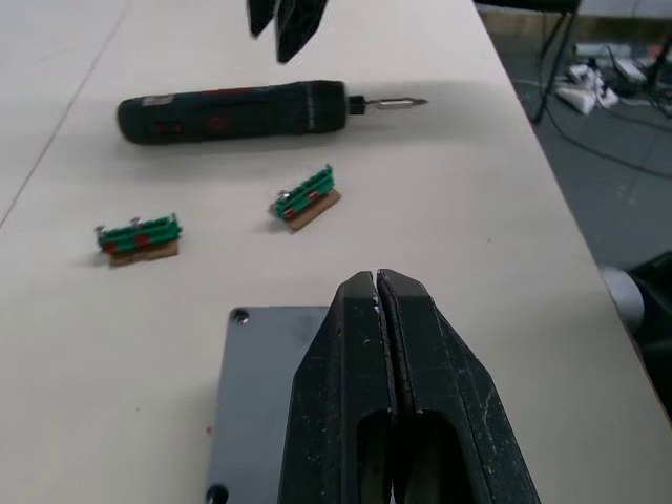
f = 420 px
Prompt: Depth comparison between the point at (159,131) and the point at (277,238): which is farther?
Response: the point at (159,131)

Prompt: Find the difference in distance from the camera, the point at (62,266) versus the point at (252,368).
Response: 93 millimeters

Prompt: What's the distance from my viewpoint to the point at (75,72)?
Response: 395 millimeters

Prompt: Looking at this photo, what's the depth of the point at (180,253)?
Response: 261 millimeters

